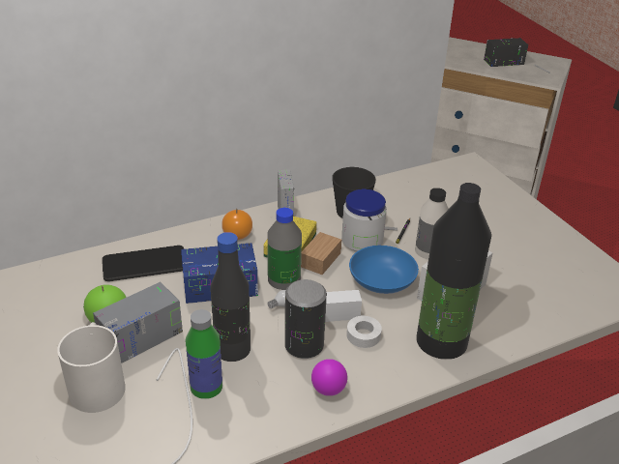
As the crow flies, the mug seen at 95,378 to pixel 111,21 is 0.7 metres.
The segment joining the ball seen at 329,377 and the block seen at 342,305 has a length of 0.2 metres.
Relative to the camera, the block seen at 342,305 sits at a depth of 1.3 metres.
Between the mug seen at 95,378 and pixel 291,275, the more distant from the lens is pixel 291,275.
